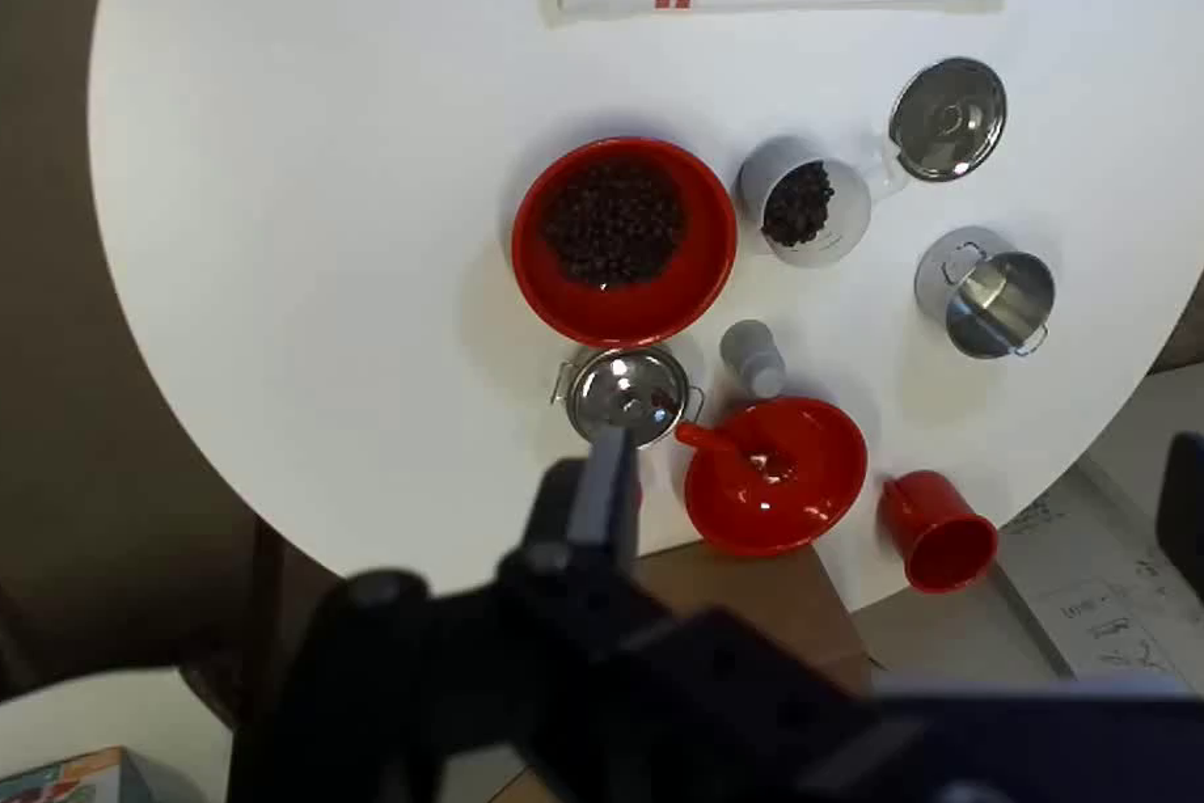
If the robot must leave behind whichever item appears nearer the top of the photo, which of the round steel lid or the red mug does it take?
The red mug
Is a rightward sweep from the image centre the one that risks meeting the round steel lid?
Yes
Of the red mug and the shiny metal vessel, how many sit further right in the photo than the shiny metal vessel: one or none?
One
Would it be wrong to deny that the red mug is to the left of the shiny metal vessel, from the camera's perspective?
No
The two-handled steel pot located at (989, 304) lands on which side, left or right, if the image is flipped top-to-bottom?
Right
